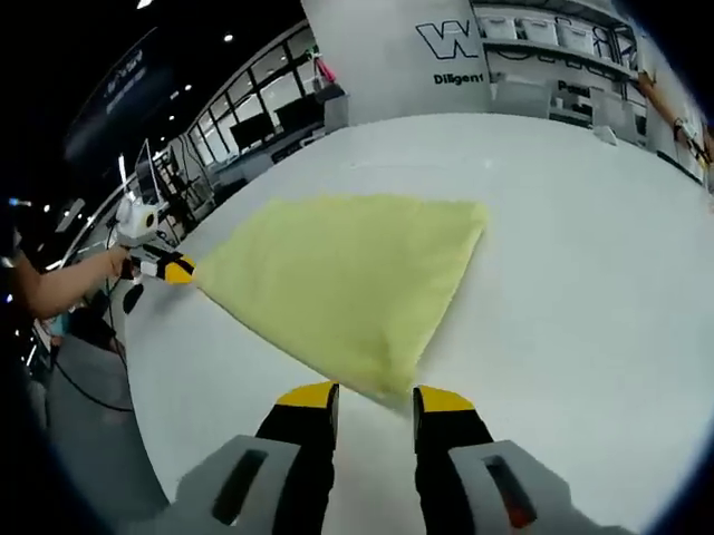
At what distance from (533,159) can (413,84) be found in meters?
2.348

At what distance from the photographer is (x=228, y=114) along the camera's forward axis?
132.24 inches

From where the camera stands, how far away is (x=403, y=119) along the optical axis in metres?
0.770

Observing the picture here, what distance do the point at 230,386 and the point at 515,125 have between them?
0.830m

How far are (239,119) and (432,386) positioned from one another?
5367 mm

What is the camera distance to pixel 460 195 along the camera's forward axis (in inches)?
10.23

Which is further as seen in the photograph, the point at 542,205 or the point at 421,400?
the point at 542,205

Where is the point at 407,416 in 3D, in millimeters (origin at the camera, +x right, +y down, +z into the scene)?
(21, 78, 117)

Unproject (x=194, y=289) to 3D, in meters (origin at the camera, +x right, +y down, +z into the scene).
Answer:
(-0.277, 0.015, 0.297)

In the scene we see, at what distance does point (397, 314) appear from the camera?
0.531 ft

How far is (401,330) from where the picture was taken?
0.497 feet

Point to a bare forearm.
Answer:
[56,284]

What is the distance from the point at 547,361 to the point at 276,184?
63.6 cm

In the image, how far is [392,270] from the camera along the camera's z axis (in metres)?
0.192

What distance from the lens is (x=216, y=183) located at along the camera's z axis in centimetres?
231.8

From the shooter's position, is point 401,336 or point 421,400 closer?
point 421,400

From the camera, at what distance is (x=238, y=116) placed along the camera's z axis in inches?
131.64

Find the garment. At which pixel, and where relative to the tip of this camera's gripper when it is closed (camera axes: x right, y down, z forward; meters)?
(346, 279), offset (-0.032, -0.056, 0.077)

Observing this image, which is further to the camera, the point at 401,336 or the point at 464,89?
the point at 464,89
